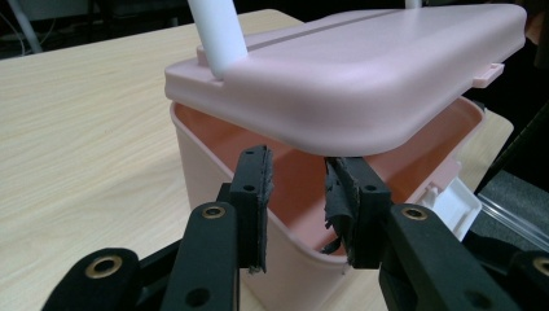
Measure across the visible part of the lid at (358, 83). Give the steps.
Actual size: about 19.0 cm
Edges: (167, 96), (484, 75)
Size in pixels = sqrt((484 - 167)^2 + (96 - 75)^2) = 318 px
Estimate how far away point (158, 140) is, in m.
0.343
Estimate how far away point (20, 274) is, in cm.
22.1
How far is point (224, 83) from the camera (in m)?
0.119
